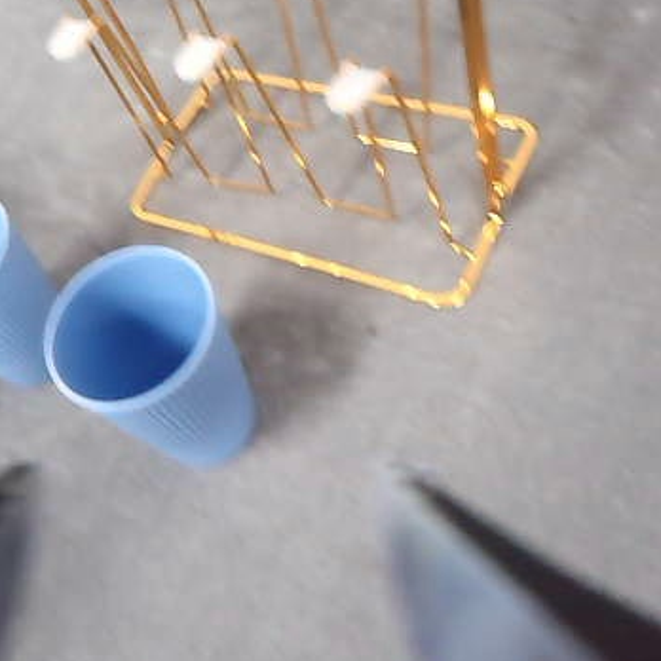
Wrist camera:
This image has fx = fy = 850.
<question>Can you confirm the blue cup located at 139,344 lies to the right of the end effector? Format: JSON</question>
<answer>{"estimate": false}</answer>
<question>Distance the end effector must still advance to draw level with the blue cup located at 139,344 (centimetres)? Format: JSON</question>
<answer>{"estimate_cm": 29.8}</answer>
